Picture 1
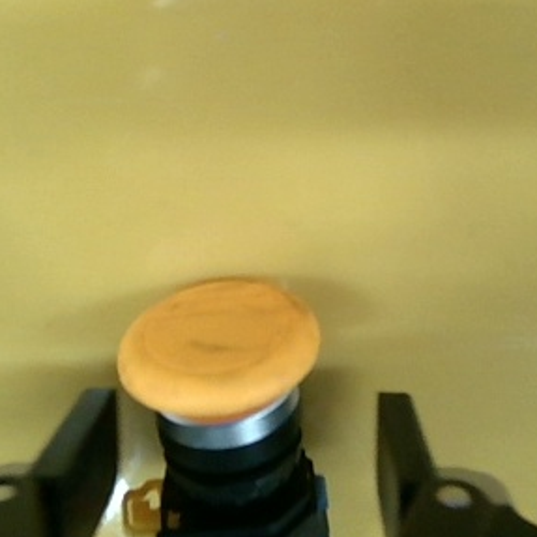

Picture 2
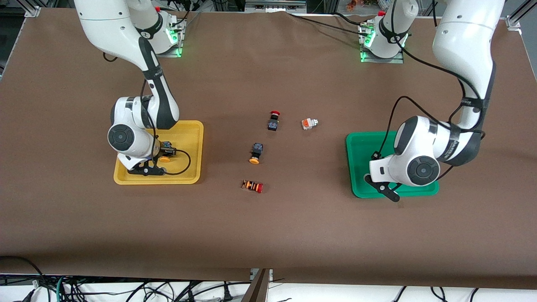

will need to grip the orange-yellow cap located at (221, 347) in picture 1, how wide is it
About 3.9 cm.

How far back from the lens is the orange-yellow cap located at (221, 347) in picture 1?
About 14.0 cm.

